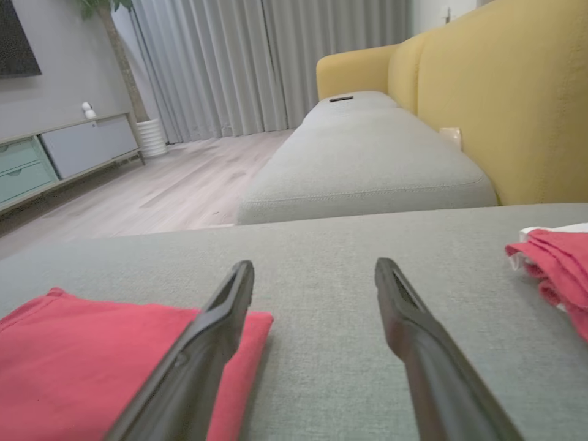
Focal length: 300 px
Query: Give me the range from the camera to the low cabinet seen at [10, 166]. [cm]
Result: about 187.5 cm
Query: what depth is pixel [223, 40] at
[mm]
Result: about 3513 mm
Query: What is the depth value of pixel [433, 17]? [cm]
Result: about 225.2 cm
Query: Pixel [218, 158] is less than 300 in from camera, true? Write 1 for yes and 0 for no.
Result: 1
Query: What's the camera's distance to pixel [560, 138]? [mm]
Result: about 461 mm
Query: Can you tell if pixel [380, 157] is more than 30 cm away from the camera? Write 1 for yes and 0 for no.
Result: 1
